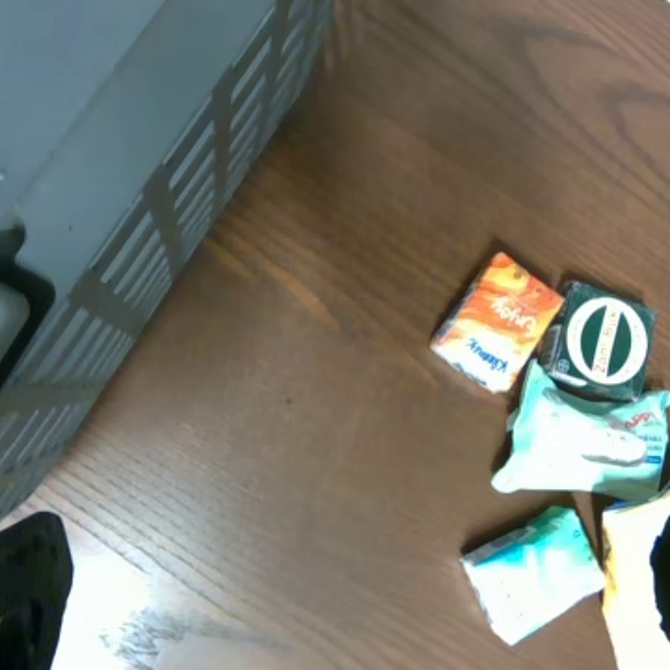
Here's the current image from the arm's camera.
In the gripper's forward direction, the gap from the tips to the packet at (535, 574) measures 184 mm.
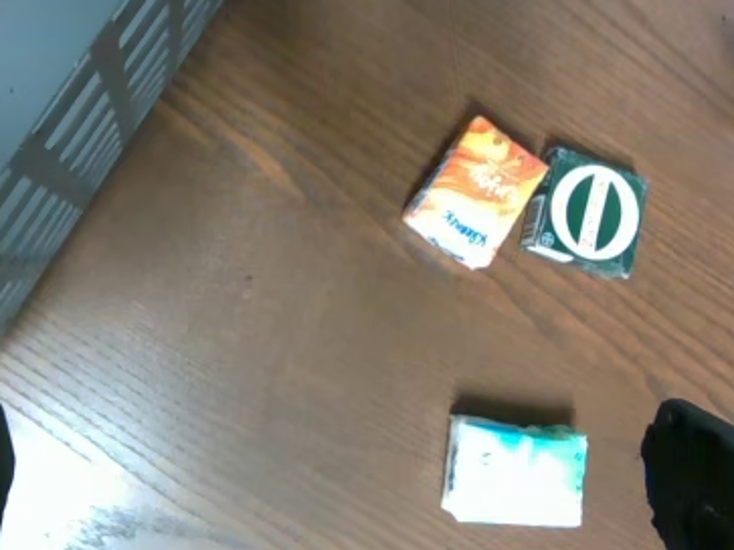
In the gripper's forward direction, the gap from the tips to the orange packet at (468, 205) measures 262 mm.
